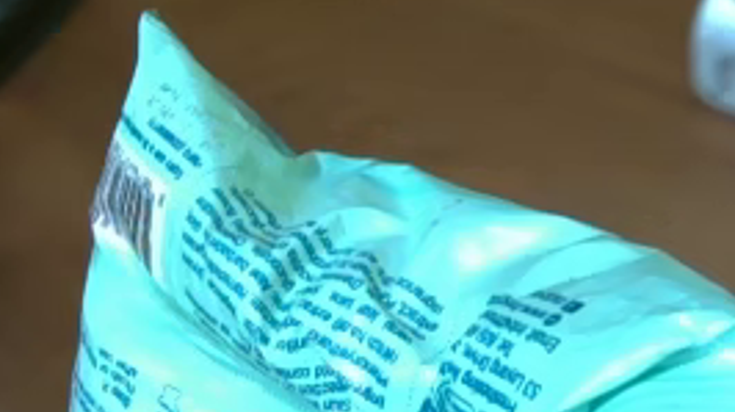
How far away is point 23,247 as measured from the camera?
1.941 ft

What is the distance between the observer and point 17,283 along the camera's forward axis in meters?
0.578

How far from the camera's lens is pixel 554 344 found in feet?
0.283

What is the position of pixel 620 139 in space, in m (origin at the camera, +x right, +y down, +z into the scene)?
(0.136, -0.035, 0.466)

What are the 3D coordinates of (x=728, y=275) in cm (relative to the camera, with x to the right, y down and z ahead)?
(17.1, 3.3, 40.7)

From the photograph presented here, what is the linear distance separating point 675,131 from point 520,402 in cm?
40.4

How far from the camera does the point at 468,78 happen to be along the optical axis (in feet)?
1.724

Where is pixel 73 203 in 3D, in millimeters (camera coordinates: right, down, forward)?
(-182, -2, 595)

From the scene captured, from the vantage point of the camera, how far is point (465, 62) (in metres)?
0.532

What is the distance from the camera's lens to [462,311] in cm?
9.8

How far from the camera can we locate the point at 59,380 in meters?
0.530

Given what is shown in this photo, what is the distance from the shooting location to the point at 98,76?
65.0 centimetres

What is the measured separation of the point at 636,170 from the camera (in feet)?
1.484

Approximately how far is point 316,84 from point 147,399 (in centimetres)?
45.6
